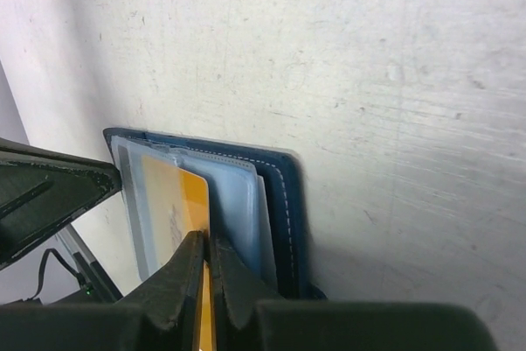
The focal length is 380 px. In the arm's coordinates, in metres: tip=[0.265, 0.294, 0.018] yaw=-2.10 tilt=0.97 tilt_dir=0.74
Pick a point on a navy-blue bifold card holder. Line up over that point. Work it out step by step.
Navy-blue bifold card holder: at (277, 166)
Spot straight below the gripper: (227, 230)
Gap right in the picture ≈ 0.027 m
Gap up in the picture ≈ 0.046 m
Picture right, in the arm's axes = (cos(yaw), sin(yaw)) = (cos(-2.10), sin(-2.10)) = (-0.505, -0.863)
Picture up, in the arm's axes = (-sin(yaw), cos(yaw)) = (0.863, -0.505)
Move = gap right × picture right + gap up × picture up = 0.027 × (-0.505, -0.863) + 0.046 × (0.863, -0.505) = (0.026, -0.047) m
Goal = tip + move = (0.265, 0.294) + (0.026, -0.047) = (0.291, 0.247) m
Length of the move = √(0.026² + (-0.047)²) = 0.054 m
Lined up before the move (within 0.02 m)? 0.054 ≥ 0.02, so no
